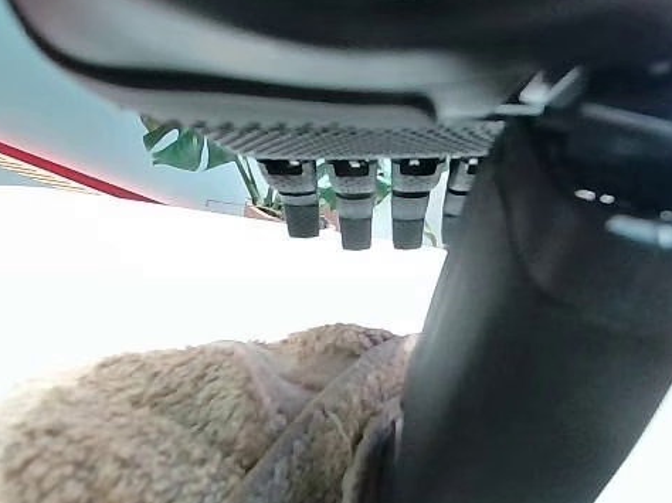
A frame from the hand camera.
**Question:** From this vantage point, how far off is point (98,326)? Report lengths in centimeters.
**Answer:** 22.0 cm

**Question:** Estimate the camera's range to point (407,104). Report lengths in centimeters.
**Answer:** 5.7 cm

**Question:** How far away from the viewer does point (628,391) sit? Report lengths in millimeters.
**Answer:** 51 mm

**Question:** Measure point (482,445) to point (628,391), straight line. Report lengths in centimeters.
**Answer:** 2.2 cm

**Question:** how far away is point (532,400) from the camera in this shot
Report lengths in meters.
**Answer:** 0.054 m

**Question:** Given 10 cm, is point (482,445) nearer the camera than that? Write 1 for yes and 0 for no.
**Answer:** 1

